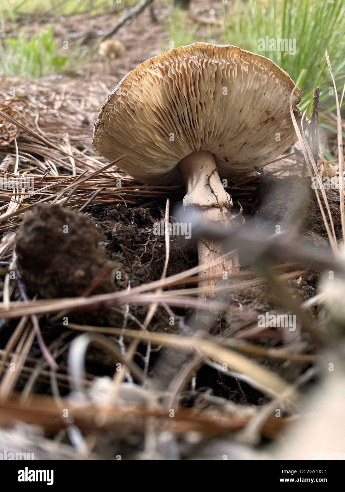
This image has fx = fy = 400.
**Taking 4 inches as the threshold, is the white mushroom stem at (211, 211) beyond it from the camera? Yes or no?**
Yes

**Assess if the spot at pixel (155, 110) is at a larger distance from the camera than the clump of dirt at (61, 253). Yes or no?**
Yes

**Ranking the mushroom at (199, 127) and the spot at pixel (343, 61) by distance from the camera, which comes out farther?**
The spot at pixel (343, 61)

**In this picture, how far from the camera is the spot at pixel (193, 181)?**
19.0 centimeters

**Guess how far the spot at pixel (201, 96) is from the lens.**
16.6 centimeters

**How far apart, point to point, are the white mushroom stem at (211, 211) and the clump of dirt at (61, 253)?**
8.1 centimeters

